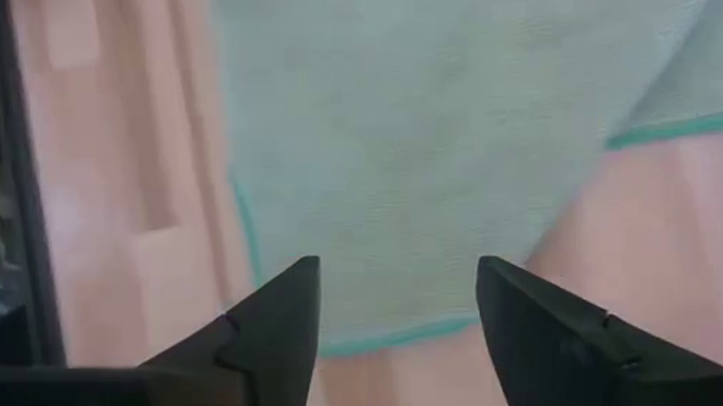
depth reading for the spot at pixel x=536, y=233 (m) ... 0.208
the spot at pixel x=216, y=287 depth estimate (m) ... 0.237
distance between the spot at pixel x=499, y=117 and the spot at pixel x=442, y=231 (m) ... 0.058
